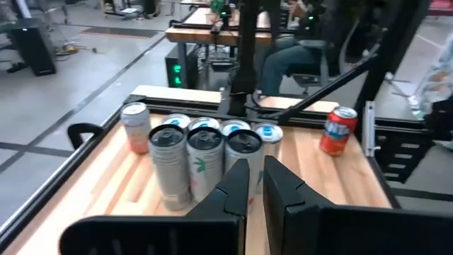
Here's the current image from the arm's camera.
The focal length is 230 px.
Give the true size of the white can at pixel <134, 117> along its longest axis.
About 129 mm, I think.
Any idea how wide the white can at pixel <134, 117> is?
About 59 mm.
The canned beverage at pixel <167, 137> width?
Roughly 49 mm.
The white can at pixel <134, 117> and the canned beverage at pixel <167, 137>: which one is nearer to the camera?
It looks like the canned beverage is nearer.
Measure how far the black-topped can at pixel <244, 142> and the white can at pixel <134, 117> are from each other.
Close to 311 mm.
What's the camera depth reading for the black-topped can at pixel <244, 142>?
Its depth is about 342 mm.
